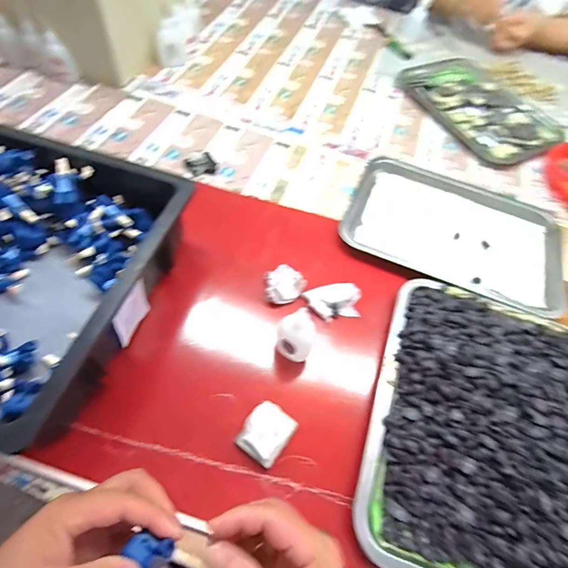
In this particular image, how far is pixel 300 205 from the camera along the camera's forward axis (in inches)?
21.65

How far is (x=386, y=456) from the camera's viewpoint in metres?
0.347

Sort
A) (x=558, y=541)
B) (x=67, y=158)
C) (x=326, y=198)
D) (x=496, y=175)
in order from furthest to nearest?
1. (x=496, y=175)
2. (x=326, y=198)
3. (x=67, y=158)
4. (x=558, y=541)

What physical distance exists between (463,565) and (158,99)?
2.636 feet

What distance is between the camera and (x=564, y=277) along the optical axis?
0.506 metres

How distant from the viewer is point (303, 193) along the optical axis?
55.9 cm

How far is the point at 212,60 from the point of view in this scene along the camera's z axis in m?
0.758

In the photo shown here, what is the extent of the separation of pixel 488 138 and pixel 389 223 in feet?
1.059

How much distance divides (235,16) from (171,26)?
0.848 feet

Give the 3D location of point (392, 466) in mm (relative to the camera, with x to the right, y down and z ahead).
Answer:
(106, 177, 343)

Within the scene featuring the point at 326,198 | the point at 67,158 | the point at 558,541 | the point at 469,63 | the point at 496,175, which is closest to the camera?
the point at 558,541

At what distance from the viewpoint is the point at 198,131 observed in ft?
2.061

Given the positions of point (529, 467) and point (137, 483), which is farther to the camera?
point (529, 467)

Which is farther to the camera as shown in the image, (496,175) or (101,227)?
(496,175)

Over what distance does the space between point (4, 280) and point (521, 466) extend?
23.08 inches

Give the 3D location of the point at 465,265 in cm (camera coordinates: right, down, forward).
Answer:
(25.9, -2.7, 50.5)

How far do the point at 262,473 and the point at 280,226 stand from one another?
32.7 centimetres

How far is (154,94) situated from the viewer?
0.683 metres

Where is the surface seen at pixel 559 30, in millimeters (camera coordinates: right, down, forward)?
(679, -624, 873)

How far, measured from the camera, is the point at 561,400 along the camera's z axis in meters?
0.357

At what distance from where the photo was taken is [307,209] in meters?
0.546

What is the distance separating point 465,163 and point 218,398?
0.581 m

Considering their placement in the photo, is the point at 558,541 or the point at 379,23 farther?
the point at 379,23
